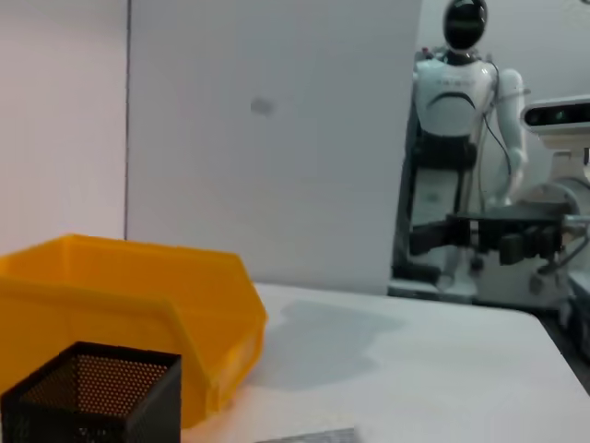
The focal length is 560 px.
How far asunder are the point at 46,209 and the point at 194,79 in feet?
0.891

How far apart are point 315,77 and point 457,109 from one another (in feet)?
5.158

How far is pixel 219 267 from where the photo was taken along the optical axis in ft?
1.728

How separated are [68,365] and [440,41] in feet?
8.018

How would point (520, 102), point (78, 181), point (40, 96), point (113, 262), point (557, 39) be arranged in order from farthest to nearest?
point (557, 39), point (520, 102), point (78, 181), point (40, 96), point (113, 262)

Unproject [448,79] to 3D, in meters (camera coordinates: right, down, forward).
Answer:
(0.608, -0.550, 2.156)

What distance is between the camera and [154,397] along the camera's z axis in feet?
0.995

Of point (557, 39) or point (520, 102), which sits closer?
point (520, 102)

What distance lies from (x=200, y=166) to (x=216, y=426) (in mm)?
436

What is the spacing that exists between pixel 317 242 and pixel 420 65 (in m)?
1.618

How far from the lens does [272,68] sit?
0.772 meters

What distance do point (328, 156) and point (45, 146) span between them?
1.181ft

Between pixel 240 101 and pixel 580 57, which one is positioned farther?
pixel 580 57

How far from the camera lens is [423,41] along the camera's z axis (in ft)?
8.160

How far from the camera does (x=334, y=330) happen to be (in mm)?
660

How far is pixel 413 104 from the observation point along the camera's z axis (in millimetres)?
2286

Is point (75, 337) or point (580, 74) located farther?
point (580, 74)

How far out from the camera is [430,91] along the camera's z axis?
2.193m

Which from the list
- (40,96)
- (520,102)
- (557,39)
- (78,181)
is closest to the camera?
(40,96)

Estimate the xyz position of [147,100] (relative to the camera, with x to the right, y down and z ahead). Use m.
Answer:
(-0.202, -0.177, 0.805)

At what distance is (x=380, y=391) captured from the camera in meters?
0.525

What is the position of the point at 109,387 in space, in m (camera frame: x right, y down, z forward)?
(-0.113, 0.102, 0.355)

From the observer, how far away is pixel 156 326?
0.412 metres
